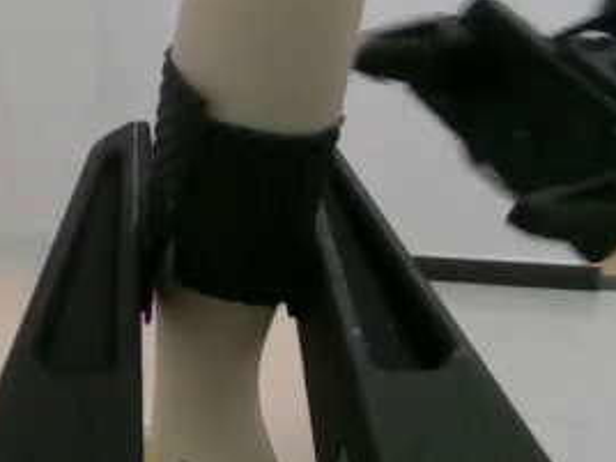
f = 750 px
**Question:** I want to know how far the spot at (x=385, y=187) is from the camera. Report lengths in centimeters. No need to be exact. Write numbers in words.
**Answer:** two hundred twenty centimetres

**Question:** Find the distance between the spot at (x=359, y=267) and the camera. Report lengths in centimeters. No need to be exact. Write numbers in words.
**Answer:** nine centimetres

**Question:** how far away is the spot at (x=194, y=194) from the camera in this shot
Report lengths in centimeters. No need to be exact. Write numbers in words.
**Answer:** nine centimetres

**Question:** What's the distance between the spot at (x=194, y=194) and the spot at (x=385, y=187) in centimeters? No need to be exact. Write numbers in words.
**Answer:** two hundred thirteen centimetres

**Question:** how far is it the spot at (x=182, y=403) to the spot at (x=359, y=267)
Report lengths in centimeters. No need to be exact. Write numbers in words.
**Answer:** three centimetres

